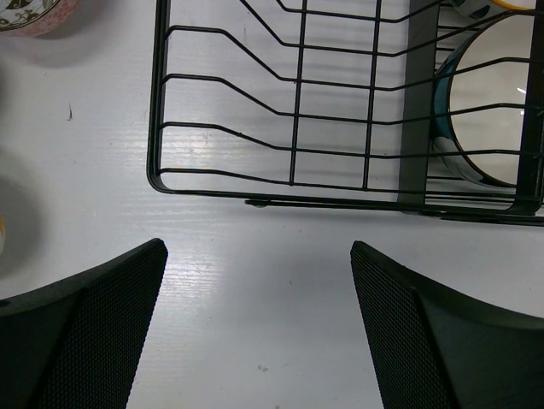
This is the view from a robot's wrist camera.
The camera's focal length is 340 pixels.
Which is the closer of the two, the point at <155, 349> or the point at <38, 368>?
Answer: The point at <38, 368>.
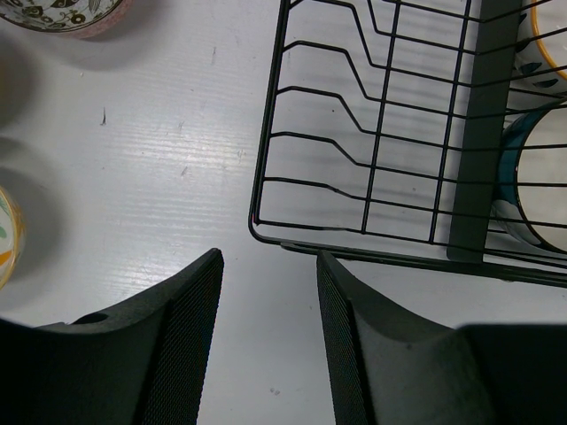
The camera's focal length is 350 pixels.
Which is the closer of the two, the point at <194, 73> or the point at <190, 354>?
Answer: The point at <190, 354>.
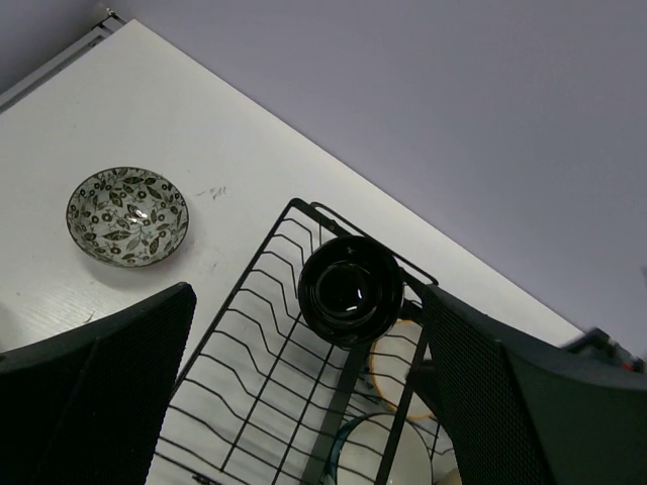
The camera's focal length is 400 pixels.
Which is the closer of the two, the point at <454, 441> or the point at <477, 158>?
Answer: The point at <454, 441>.
